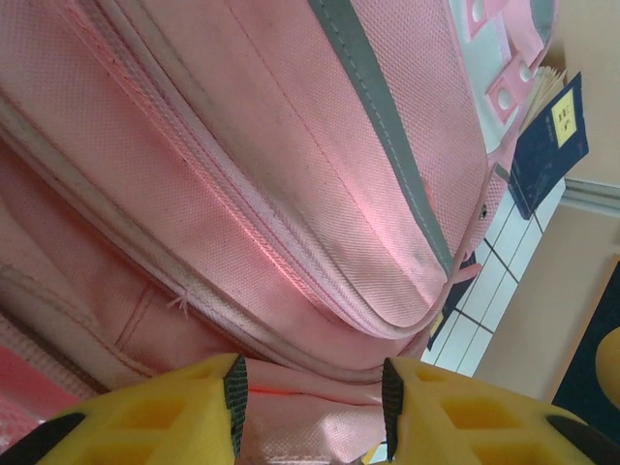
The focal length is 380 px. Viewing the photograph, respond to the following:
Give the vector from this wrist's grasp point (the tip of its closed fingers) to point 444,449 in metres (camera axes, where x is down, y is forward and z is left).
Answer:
(-0.002, -0.037, -0.019)

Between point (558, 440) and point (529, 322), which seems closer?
point (558, 440)

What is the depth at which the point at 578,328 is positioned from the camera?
26.56 inches

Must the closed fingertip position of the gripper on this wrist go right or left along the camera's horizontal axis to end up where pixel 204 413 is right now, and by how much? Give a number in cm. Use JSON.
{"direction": "left", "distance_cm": 1.9}

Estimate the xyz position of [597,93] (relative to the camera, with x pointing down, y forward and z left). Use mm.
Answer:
(-182, 488, -372)

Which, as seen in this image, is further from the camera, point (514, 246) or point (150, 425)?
point (514, 246)

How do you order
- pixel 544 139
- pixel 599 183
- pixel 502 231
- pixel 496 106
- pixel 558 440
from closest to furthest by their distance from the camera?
pixel 558 440 < pixel 496 106 < pixel 544 139 < pixel 502 231 < pixel 599 183

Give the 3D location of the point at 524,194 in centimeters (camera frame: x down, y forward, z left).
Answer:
(-5.6, 52.9, -30.1)

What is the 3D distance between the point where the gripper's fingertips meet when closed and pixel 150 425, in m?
0.038

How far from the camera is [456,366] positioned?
0.597 metres

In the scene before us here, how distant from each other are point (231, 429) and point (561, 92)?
513mm

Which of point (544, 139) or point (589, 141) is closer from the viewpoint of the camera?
point (544, 139)

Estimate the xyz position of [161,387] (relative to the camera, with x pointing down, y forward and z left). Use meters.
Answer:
(0.029, 0.073, 0.028)

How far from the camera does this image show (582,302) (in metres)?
0.684

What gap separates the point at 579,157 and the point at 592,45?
0.186 meters

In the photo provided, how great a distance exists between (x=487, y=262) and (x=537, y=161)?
15.0 centimetres

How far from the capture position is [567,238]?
2.397 ft

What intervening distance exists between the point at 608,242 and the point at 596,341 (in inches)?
7.12

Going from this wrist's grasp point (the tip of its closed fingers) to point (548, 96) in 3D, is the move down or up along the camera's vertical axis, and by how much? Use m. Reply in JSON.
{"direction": "up", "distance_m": 0.194}

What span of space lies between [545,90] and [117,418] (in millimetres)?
529

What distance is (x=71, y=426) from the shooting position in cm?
6.0

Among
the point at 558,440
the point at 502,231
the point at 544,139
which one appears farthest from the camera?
the point at 502,231

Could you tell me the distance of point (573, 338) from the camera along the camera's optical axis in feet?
2.212

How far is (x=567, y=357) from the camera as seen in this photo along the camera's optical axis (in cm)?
67.1

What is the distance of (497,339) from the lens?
69.8cm

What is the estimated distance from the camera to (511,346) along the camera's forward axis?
71.8 centimetres

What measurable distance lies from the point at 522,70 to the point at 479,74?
0.051 metres
